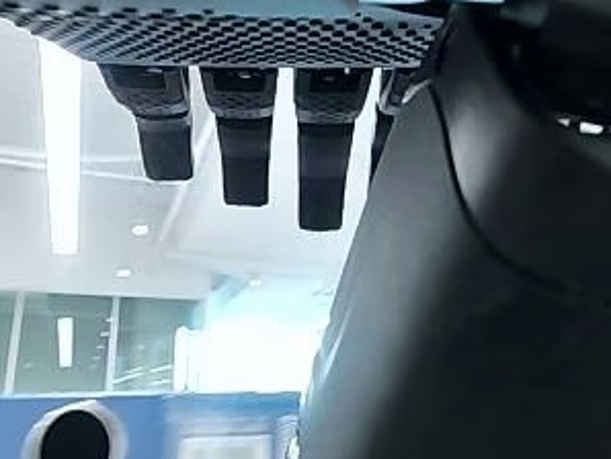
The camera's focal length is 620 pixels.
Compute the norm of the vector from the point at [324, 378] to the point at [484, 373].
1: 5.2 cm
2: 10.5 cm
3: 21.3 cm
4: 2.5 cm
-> 4
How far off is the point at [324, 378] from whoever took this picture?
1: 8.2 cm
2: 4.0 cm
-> 1
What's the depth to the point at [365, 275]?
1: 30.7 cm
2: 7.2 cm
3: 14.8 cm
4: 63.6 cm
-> 2
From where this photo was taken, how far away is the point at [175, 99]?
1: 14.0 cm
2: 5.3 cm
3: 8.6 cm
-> 1
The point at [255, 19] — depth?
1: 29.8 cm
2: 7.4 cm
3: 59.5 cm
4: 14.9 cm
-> 2
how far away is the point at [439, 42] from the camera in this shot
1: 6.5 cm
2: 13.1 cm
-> 1
